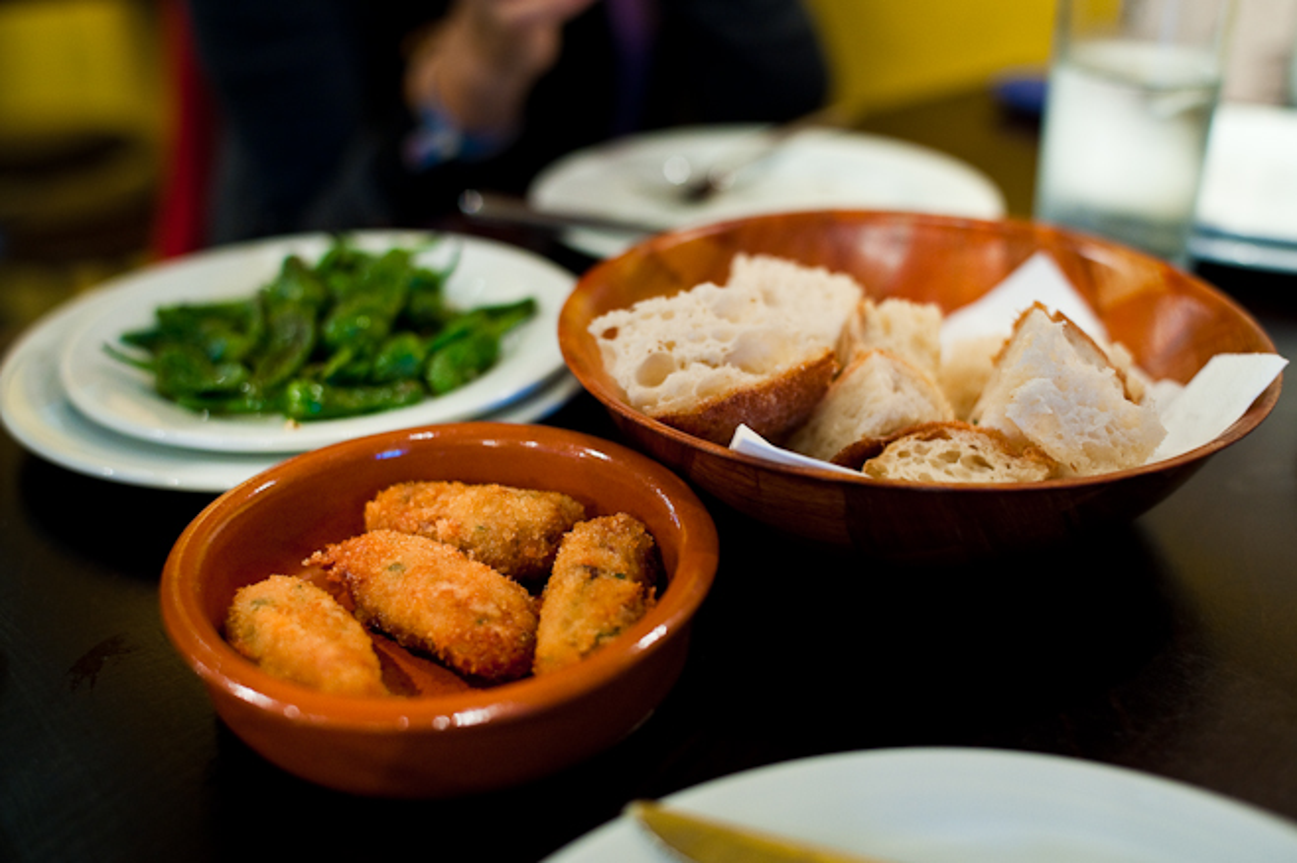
Question: Not the pixel distance, the real one: how far is the spot at x=489, y=621 from the fried croquette at x=438, y=601? I need it in inches.
Answer: 0.6 in

Question: farther from camera: the fried croquette at x=438, y=601 or the rustic bread slice at x=732, y=347?
Answer: The rustic bread slice

Question: Where along the depth axis is the spot at x=718, y=404, counting from the camera? I need it in inches.
Answer: 15.2 in

